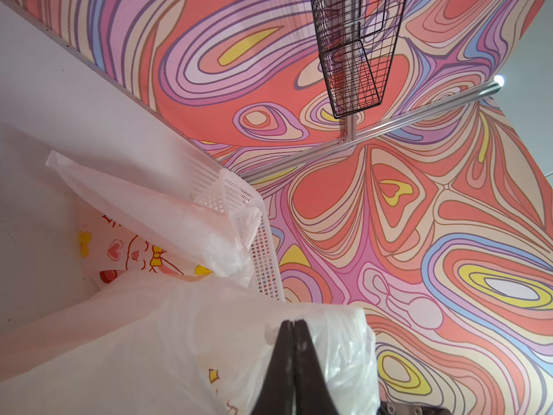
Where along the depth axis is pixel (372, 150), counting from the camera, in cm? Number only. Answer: 82.4
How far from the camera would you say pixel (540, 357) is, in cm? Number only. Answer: 56.2
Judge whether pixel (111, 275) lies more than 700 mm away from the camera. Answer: Nope.
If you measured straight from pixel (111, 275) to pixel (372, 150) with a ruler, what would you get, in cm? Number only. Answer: 81.1
